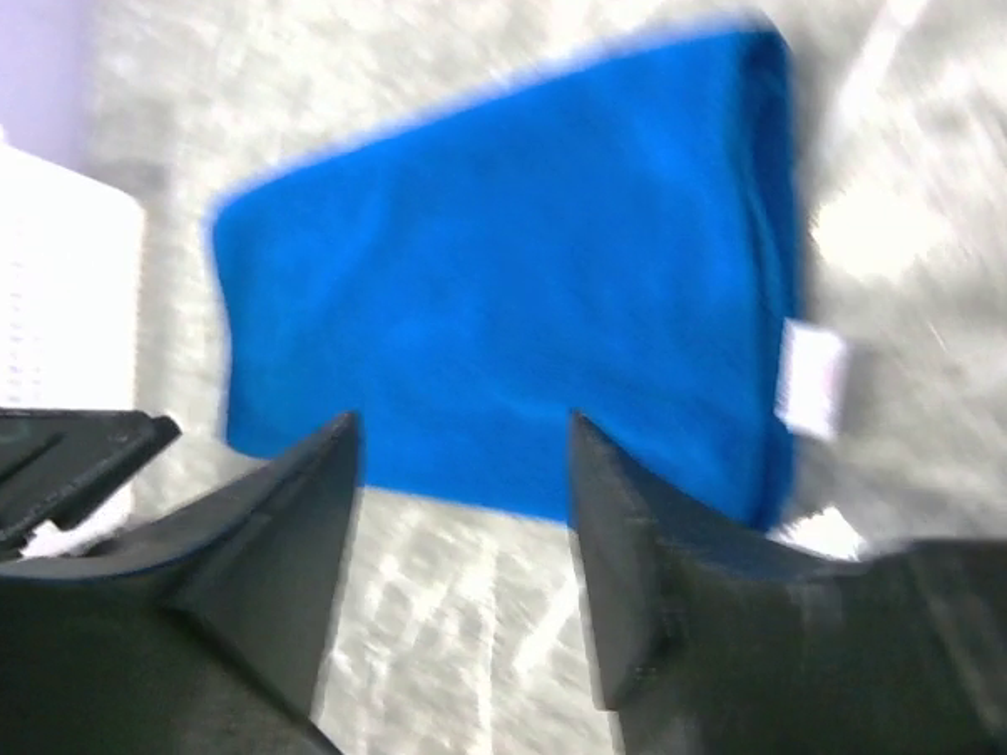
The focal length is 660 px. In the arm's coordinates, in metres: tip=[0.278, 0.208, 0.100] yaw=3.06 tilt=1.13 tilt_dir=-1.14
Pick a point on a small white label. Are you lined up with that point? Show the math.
Small white label: pixel (812, 382)
Spot straight below the gripper: (651, 415)
Offset right in the image: about 0.045 m
Offset up in the image: about 0.011 m
Image right, in the arm's axes = (cos(yaw), sin(yaw)) = (cos(3.06), sin(3.06)) = (-0.997, 0.082)
Image up, in the arm's axes = (-sin(yaw), cos(yaw)) = (-0.082, -0.997)
Move = offset right * image right + offset up * image up = 0.045 * (-0.997, 0.082) + 0.011 * (-0.082, -0.997) = (-0.046, -0.007) m
Target = tip + move = (0.278, 0.208) + (-0.046, -0.007) = (0.232, 0.201) m
Distance to move = sqrt((-0.046)^2 + (-0.007)^2) = 0.047 m
Lined up (within 0.02 m)? 0.047 >= 0.02, so no
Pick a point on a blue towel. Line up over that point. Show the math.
Blue towel: pixel (569, 243)
Spot straight below the gripper: (651, 415)
Offset right in the image: about -0.029 m
Offset up in the image: about 0.058 m
Image right, in the arm's axes = (cos(yaw), sin(yaw)) = (cos(3.06), sin(3.06)) = (-0.997, 0.082)
Image up, in the arm's axes = (-sin(yaw), cos(yaw)) = (-0.082, -0.997)
Move = offset right * image right + offset up * image up = -0.029 * (-0.997, 0.082) + 0.058 * (-0.082, -0.997) = (0.024, -0.060) m
Target = tip + move = (0.278, 0.208) + (0.024, -0.060) = (0.302, 0.148) m
Distance to move = sqrt(0.024^2 + (-0.060)^2) = 0.065 m
Lined up to begin with (within 0.02 m)? 0.065 >= 0.02, so no
